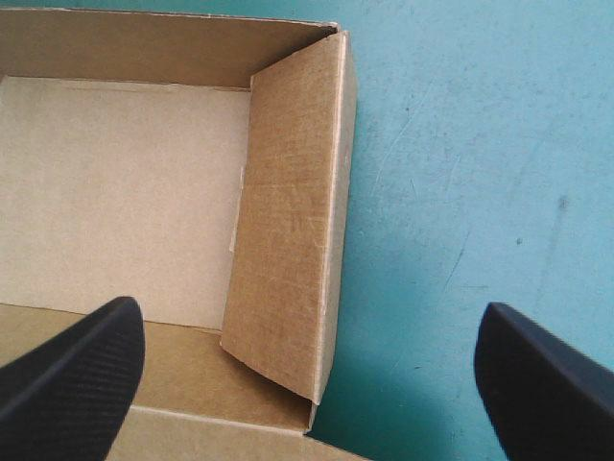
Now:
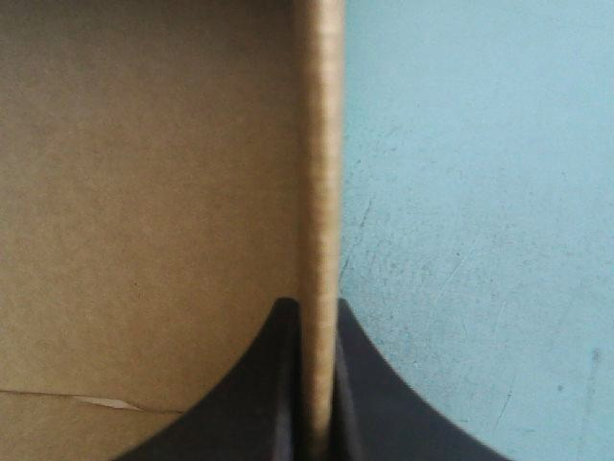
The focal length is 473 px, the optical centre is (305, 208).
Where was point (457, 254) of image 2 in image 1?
[406, 109]
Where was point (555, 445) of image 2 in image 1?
[511, 299]
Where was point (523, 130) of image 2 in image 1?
out of view
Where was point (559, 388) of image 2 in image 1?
[518, 242]
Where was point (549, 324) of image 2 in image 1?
[509, 174]
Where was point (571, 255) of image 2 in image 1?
[540, 93]
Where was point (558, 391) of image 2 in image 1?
[517, 245]
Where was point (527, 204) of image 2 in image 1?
[490, 37]
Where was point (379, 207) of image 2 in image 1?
hidden
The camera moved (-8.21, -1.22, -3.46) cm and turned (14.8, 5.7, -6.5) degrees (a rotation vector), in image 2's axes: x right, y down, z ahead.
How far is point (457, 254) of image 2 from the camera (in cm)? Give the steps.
Same point in image 1: (406, 109)
Lens distortion: small
Without the rotation = (406, 109) rotated by (-14.8, -5.7, 6.5) degrees = (360, 242)
Parallax in x = 360 - 457 = -97 px
Pixels from centre = 360 - 305 = 55 px
Depth = (focal length * move right - pixels from centre * move ahead) / parallax = (473 * (-8.21) - 55 * (-3.46)) / (-97) = (-3883.33 - (-190.3)) / (-97) = -3693.03 / (-97) = 38.1 cm
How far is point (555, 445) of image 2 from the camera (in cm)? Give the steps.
Same point in image 1: (511, 299)
Lens distortion: small
Without the rotation = (511, 299) rotated by (-14.8, -5.7, 6.5) degrees = (454, 451)
Parallax in x = 454 - 555 = -101 px
Pixels from centre = 454 - 305 = 149 px
Depth = (focal length * move right - pixels from centre * move ahead) / parallax = (473 * (-8.21) - 149 * (-3.46)) / (-101) = (-3883.33 - (-515.54)) / (-101) = -3367.79 / (-101) = 33.3 cm
